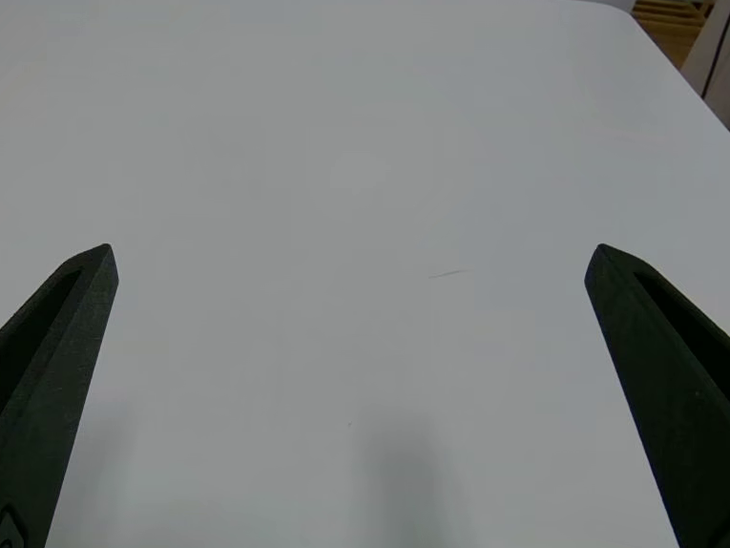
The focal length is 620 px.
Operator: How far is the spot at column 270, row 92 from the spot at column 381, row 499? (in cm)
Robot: 27.1 centimeters
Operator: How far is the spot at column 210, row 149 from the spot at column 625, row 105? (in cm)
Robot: 29.2 centimeters
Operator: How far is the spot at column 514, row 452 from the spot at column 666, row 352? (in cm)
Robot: 13.1 centimeters
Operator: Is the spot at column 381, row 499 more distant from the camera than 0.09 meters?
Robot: yes
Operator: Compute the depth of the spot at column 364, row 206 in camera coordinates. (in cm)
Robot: 31.7 centimeters
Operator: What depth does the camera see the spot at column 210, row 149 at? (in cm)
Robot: 33.2 centimeters
